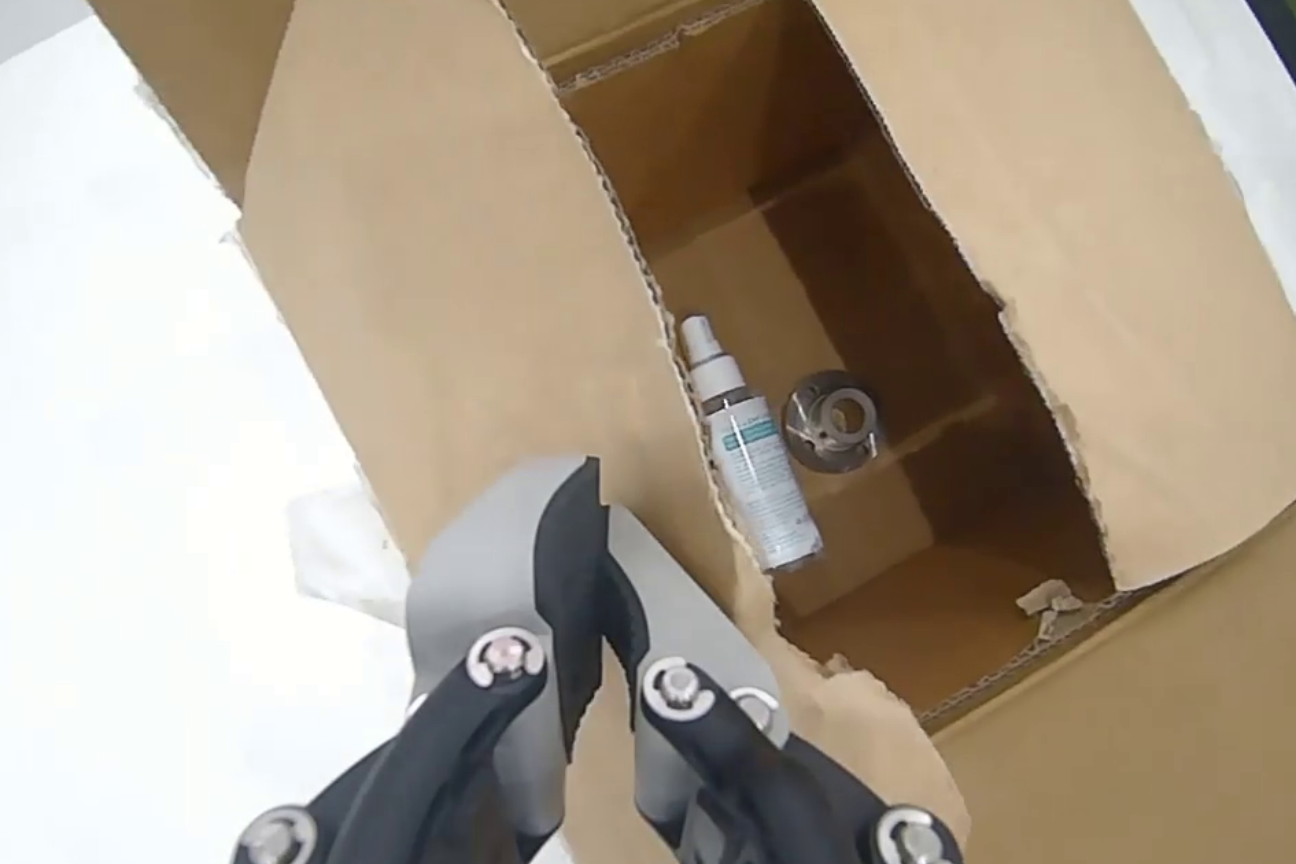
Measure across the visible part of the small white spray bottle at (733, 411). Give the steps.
Physical span ≈ 13.8 cm
Edge pixels: (697, 316), (793, 567)
Span in the image = √((793 − 697)² + (567 − 316)²) = 269 px
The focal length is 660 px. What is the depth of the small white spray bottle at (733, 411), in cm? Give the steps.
Depth = focal length × physical span / span in the image = 660 × 13.8 / 269 = 33.9 cm
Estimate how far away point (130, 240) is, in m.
0.352
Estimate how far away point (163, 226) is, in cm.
35.4
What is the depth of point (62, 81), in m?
0.353
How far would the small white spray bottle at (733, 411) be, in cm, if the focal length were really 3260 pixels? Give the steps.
Depth = focal length × physical span / span in the image = 3260 × 13.8 / 269 = 167.2 cm
